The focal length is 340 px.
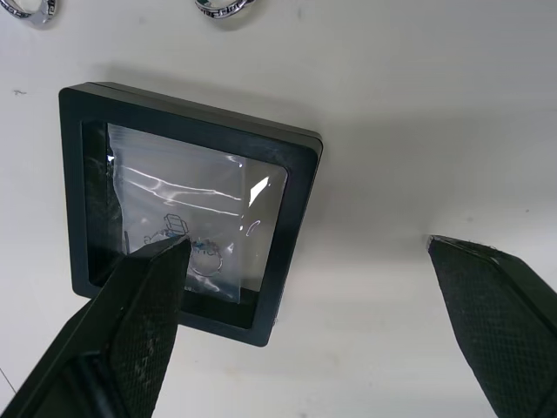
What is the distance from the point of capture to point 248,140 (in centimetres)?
8.9

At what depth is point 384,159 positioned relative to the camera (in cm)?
9.7

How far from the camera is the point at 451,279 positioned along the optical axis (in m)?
0.088

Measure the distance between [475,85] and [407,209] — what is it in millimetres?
37

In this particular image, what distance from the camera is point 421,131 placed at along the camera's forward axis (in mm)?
93

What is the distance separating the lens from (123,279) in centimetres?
6.7

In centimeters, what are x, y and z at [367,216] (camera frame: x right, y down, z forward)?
(2.8, 0.3, 10.5)

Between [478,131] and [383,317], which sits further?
[383,317]

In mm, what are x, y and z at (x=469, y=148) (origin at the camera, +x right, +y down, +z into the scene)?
(53, -16, 93)

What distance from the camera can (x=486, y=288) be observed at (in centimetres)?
7.4

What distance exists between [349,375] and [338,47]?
11.8 centimetres

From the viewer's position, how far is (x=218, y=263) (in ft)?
0.374

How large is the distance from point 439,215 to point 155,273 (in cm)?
8.1

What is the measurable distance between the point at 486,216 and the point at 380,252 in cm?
3.2

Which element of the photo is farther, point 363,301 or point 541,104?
point 363,301

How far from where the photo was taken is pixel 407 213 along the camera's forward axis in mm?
103

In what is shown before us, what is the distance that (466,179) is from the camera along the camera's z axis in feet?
0.317

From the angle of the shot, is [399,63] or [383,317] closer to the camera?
[399,63]

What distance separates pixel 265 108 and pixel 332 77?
2.0 cm

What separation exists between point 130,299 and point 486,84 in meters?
0.097

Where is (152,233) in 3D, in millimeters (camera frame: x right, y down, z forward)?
(-41, 9, 113)
